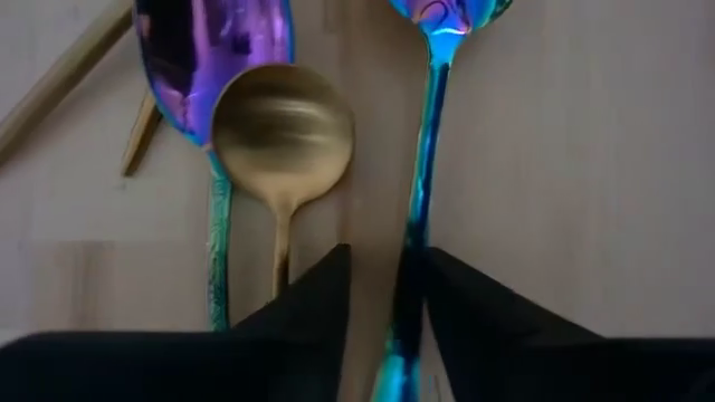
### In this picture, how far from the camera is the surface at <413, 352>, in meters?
0.107

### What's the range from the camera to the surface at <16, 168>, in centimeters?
10.8

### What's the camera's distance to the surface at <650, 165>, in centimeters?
11.8

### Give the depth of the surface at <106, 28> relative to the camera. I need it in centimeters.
11.0

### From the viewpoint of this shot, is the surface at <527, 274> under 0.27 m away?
yes

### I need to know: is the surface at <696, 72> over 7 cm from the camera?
yes

